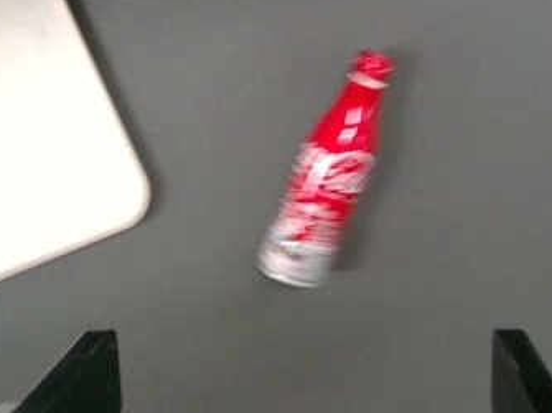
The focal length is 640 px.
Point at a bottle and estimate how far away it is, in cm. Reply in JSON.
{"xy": [327, 175], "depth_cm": 46.1}
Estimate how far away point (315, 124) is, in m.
0.52
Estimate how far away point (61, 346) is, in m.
0.56
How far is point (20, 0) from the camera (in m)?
0.53
